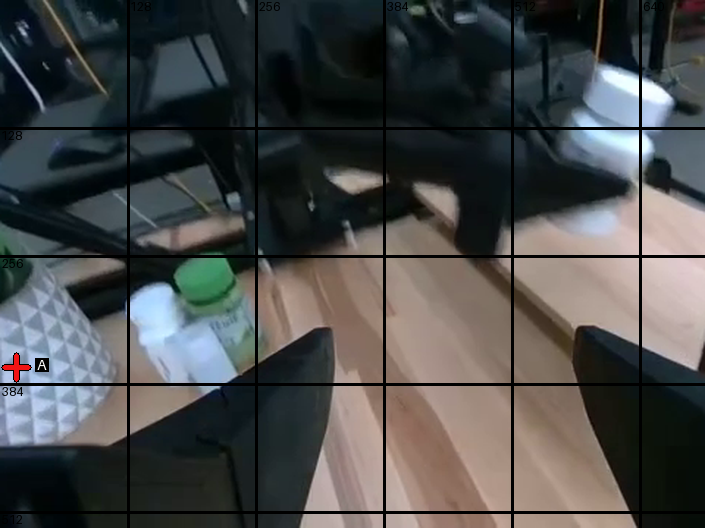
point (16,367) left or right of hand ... Left
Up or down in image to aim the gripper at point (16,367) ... Down
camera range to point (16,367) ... 0.357 m
